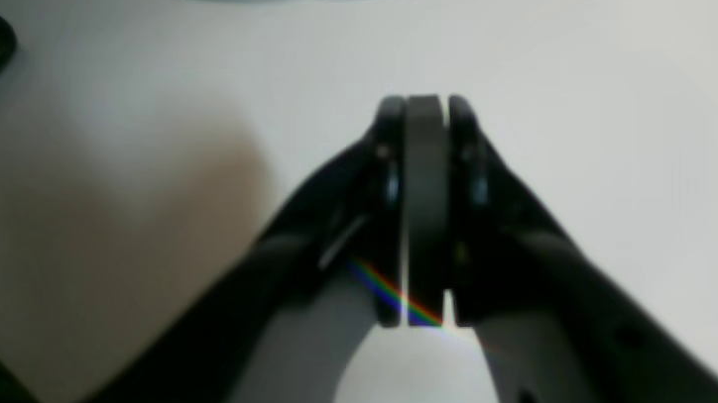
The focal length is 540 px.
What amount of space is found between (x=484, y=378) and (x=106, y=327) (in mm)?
152

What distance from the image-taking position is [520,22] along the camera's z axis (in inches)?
10.45

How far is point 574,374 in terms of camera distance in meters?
0.06

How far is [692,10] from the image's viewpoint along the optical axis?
0.25m

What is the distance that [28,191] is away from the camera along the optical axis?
0.28 metres

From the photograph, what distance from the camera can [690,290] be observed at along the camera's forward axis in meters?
0.19

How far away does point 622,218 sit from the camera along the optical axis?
0.21 m

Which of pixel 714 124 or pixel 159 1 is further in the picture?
pixel 159 1

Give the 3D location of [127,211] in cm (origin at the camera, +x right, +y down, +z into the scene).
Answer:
(-10.4, 0.4, 26.0)

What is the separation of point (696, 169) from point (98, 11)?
33.2 centimetres

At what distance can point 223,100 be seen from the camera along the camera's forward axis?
27.8 centimetres

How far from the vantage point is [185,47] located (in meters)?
0.30

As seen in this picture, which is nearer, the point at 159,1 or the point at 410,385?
the point at 410,385

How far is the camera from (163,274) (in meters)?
0.24

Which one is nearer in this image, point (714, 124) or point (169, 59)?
point (714, 124)

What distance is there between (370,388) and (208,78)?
178mm

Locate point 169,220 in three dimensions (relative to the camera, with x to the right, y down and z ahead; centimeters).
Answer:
(-8.3, 0.8, 25.3)

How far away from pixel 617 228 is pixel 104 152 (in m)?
0.24

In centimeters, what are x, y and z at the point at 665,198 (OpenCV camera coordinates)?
(12.5, -0.1, 20.8)

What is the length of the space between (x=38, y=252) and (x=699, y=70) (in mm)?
312

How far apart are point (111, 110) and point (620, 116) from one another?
0.823ft
